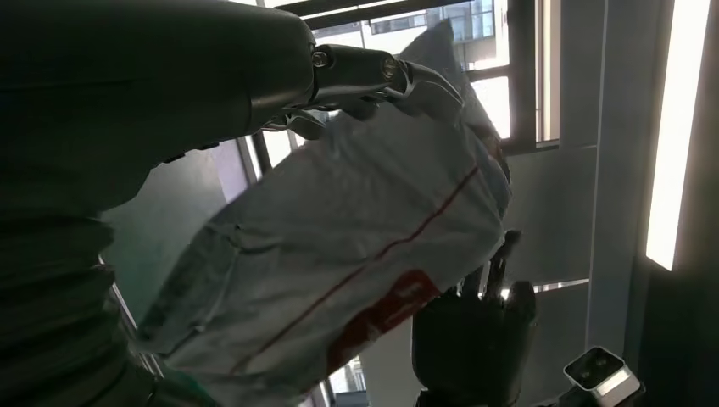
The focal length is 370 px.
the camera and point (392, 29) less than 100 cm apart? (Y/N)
N
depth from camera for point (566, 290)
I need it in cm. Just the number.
268
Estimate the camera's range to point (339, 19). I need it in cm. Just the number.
279
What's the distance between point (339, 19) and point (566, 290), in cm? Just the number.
266
